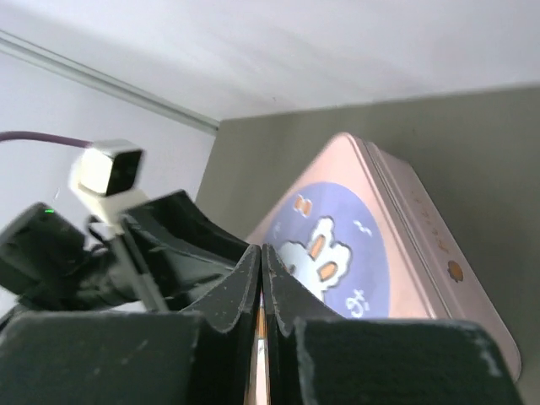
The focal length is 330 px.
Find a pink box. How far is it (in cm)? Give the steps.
Position in the image: (357, 229)
Opposite edges: (299, 179), (520, 358)
Span in pixels = sqrt((520 - 299)**2 + (358 - 179)**2) = 284 px
Actual span ~ 18.5 cm
Distance = focal length * actual span / span in pixels = 330 * 18.5 / 284 = 21.5 cm
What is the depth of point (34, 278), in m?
0.28
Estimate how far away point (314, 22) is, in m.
0.23
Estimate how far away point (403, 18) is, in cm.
19.3
